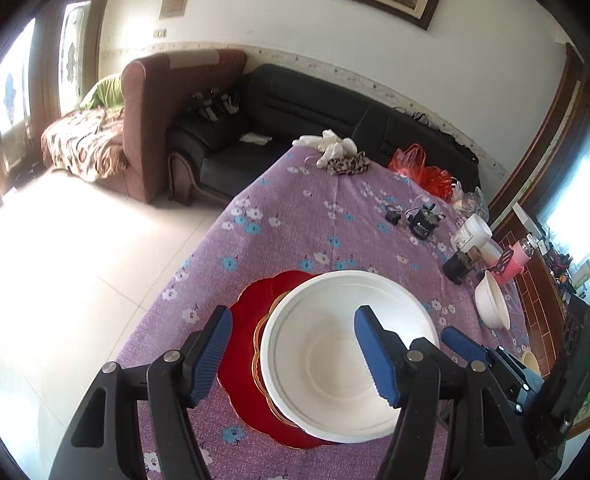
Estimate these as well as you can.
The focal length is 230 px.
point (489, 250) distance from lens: 2 feet
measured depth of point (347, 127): 4 feet
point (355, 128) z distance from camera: 4 feet
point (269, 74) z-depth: 4 feet
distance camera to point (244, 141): 4 feet
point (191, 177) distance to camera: 4 feet
